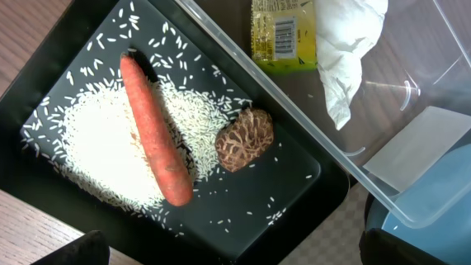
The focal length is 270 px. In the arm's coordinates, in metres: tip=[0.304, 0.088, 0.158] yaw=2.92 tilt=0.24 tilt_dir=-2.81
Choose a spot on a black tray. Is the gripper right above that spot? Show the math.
Black tray: at (218, 261)
Going straight down, the gripper lands at: (198, 128)
Gap right in the picture ≈ 0.017 m
Gap up in the picture ≈ -0.160 m
Picture right, in the arm's axes = (cos(yaw), sin(yaw)) = (cos(2.92), sin(2.92)) = (-0.976, 0.220)
Picture up, in the arm's axes = (-sin(yaw), cos(yaw)) = (-0.220, -0.976)
Move = gap right × picture right + gap up × picture up = 0.017 × (-0.976, 0.220) + (-0.160) × (-0.220, -0.976) = (0.019, 0.160) m
Target = tip + move = (0.304, 0.088) + (0.019, 0.160) = (0.323, 0.248) m
Length of the move = √(0.019² + 0.160²) = 0.161 m
Lined up (within 0.02 m)? 0.161 ≥ 0.02, so no
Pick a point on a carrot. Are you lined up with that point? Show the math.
Carrot: at (168, 167)
Going straight down, the gripper lands at: (198, 128)
Gap right in the picture ≈ -0.029 m
Gap up in the picture ≈ -0.028 m
Picture right, in the arm's axes = (cos(yaw), sin(yaw)) = (cos(2.92), sin(2.92)) = (-0.976, 0.220)
Picture up, in the arm's axes = (-sin(yaw), cos(yaw)) = (-0.220, -0.976)
Move = gap right × picture right + gap up × picture up = -0.029 × (-0.976, 0.220) + (-0.028) × (-0.220, -0.976) = (0.034, 0.021) m
Target = tip + move = (0.304, 0.088) + (0.034, 0.021) = (0.338, 0.109) m
Length of the move = √(0.034² + 0.021²) = 0.040 m
Lined up (within 0.02 m)? 0.040 ≥ 0.02, so no
